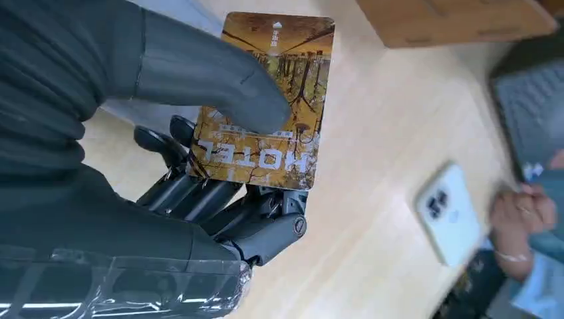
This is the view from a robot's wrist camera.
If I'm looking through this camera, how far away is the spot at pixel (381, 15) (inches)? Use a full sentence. From the viewpoint of this photo, the spot at pixel (381, 15) is 9.7 inches away.
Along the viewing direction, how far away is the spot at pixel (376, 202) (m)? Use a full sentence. From the viewpoint of this photo, the spot at pixel (376, 202) is 0.342 metres away.
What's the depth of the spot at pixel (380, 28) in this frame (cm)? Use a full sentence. The spot at pixel (380, 28) is at a depth of 26.3 centimetres.
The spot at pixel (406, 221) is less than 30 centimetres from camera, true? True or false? False.
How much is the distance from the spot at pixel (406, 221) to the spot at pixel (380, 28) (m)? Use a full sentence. The segment joining the spot at pixel (406, 221) and the spot at pixel (380, 28) has a length of 0.242 metres.
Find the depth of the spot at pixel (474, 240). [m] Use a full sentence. The spot at pixel (474, 240) has a depth from the camera of 0.447 metres.
